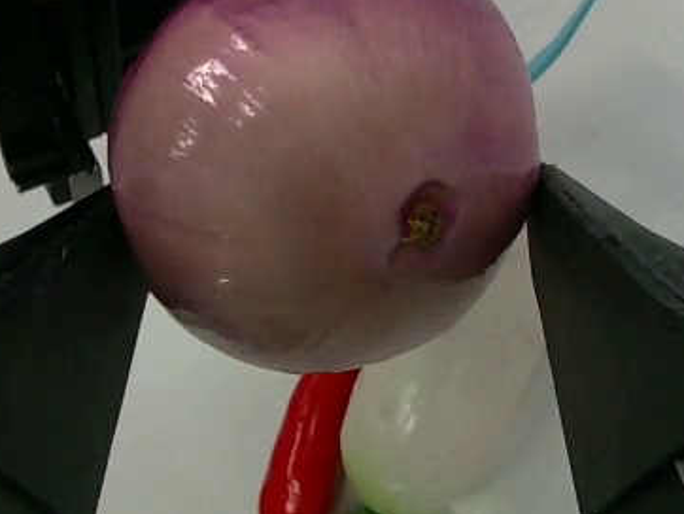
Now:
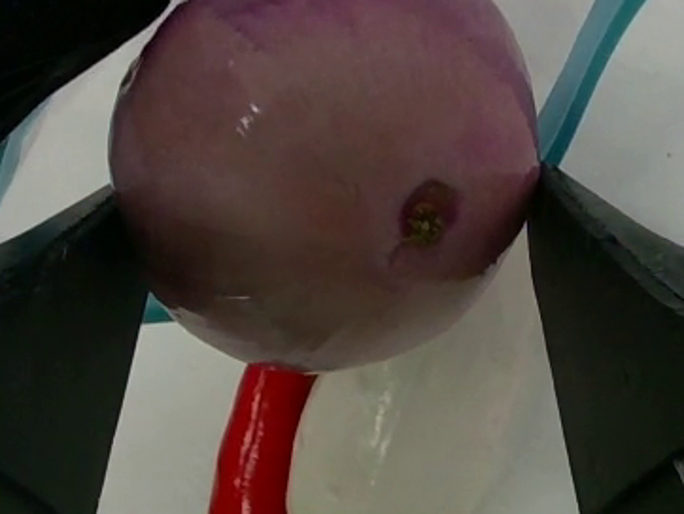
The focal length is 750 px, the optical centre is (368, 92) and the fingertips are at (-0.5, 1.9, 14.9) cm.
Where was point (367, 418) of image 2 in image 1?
[396, 403]
